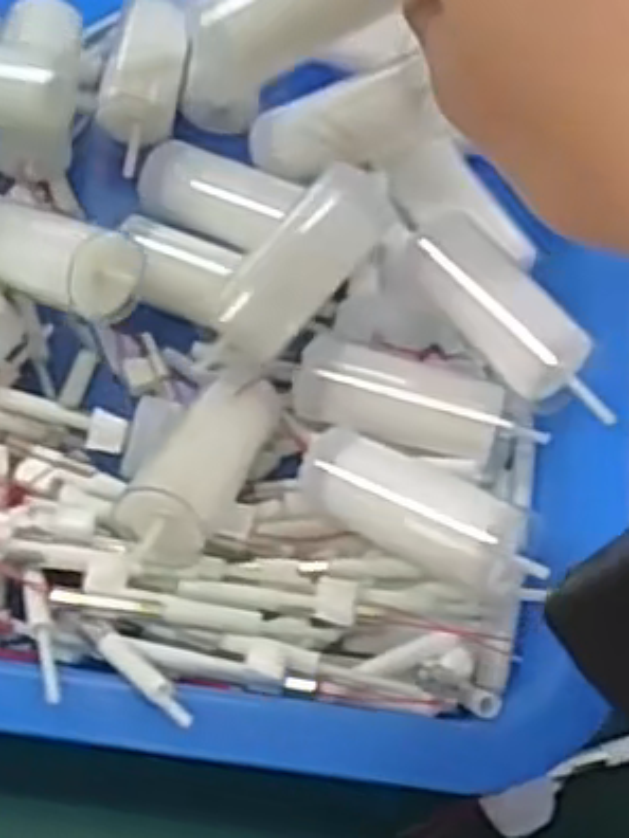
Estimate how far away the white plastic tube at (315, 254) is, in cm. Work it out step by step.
Edges: (376, 179), (220, 353)
Actual size: about 5.5 cm
Size in the image = sqrt((376 - 220)^2 + (353 - 179)^2) = 234 px
Focal length: about 1280 px
Depth = focal length * actual size / size in the image = 1280 * 5.5 / 234 = 30.1 cm
